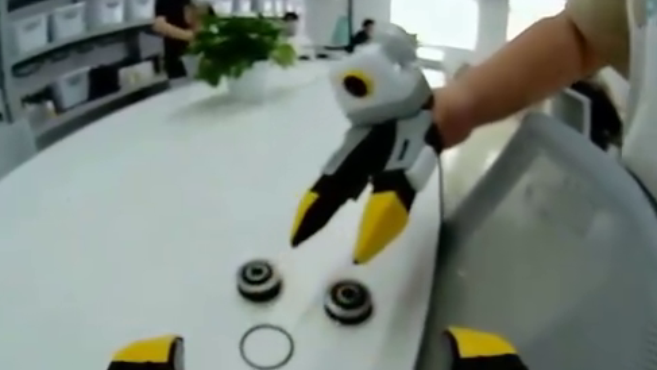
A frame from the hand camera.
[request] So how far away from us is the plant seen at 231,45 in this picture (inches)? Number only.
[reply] 28
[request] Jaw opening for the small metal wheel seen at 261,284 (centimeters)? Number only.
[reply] 4
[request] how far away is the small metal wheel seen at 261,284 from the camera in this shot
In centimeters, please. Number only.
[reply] 25
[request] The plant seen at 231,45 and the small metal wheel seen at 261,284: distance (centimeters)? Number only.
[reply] 72
